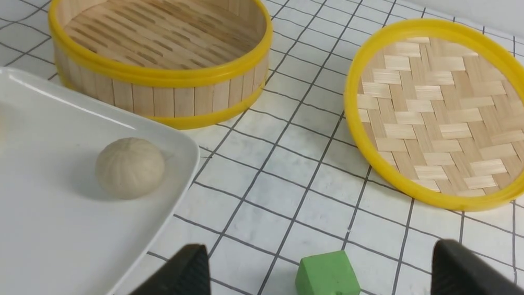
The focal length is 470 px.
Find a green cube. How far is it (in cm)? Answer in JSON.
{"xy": [327, 283], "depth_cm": 33.2}
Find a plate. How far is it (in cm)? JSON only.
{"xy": [35, 228], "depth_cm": 36.0}
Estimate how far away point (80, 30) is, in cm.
51.4
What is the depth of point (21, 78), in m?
0.450
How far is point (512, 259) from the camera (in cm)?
42.1
